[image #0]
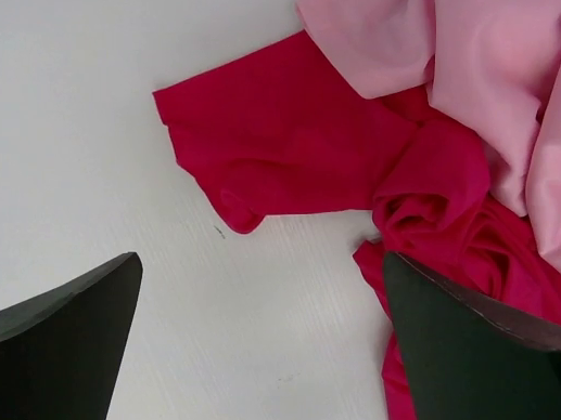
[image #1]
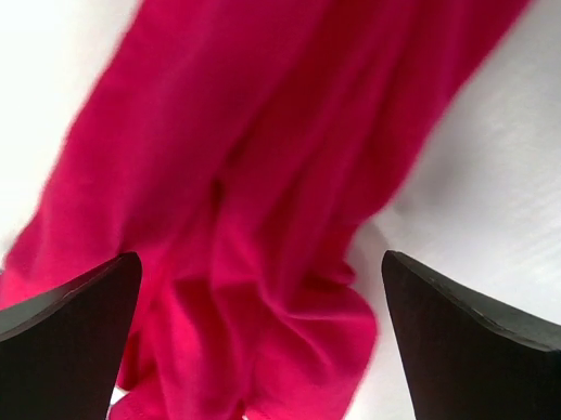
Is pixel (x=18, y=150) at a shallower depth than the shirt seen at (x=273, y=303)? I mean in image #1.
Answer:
No
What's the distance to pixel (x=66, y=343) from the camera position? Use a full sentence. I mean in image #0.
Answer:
Pixel (x=66, y=343) is at a depth of 0.094 meters.
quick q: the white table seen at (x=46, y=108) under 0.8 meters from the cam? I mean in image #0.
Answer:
Yes
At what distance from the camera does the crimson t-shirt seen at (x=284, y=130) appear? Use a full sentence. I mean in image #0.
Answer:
The z-distance from the camera to the crimson t-shirt seen at (x=284, y=130) is 0.310 meters.
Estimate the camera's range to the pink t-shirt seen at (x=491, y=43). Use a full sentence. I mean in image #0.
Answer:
The distance from the camera to the pink t-shirt seen at (x=491, y=43) is 0.219 meters.
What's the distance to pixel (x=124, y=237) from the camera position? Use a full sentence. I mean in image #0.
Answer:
The range from the camera to pixel (x=124, y=237) is 0.366 meters.
